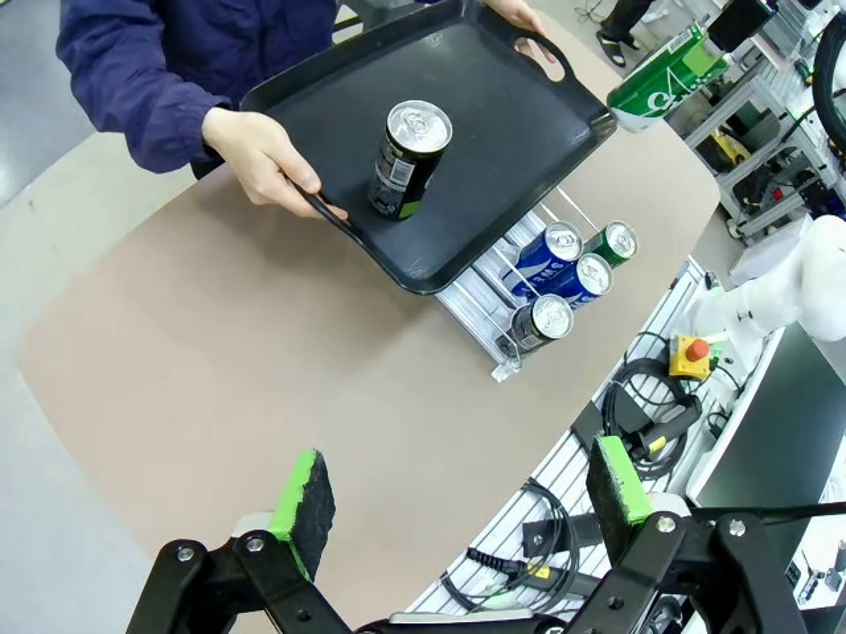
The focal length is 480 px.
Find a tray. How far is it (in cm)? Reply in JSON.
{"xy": [524, 128], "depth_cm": 54.7}
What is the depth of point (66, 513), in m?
1.107
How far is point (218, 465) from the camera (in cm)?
51.0
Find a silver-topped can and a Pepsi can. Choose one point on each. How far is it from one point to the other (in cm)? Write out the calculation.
Silver-topped can: pixel (542, 322), depth: about 52.1 cm
Pepsi can: pixel (583, 283), depth: about 52.9 cm
Difference in the image plane: about 6.9 cm
Depth difference = 52.9 - 52.1 = 0.8 cm
Straight-line distance = sqrt(difference in the image plane^2 + depth difference^2) = sqrt(6.9^2 + 0.8^2) = 6.9 cm
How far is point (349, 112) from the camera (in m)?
0.501
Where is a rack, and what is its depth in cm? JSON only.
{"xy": [477, 297], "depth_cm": 64.0}
